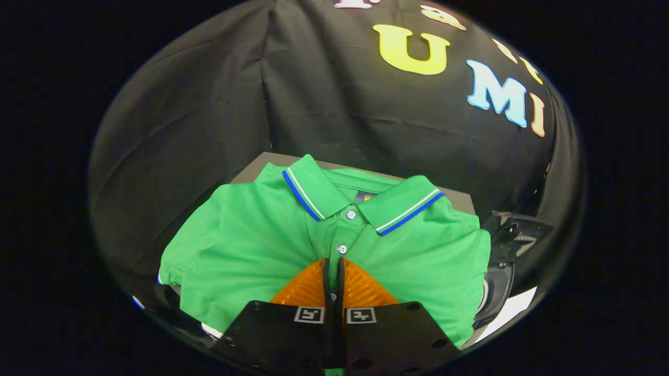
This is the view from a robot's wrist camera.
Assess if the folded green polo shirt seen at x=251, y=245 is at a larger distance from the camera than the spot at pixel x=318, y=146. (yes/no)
no

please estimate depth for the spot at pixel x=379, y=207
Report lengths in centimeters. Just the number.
19.0

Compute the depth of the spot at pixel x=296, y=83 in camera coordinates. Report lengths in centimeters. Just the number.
53.6

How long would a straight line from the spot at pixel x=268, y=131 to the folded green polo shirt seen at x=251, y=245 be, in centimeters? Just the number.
67.2

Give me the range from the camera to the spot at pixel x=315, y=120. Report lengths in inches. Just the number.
27.1

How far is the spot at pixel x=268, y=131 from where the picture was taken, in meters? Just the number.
0.662

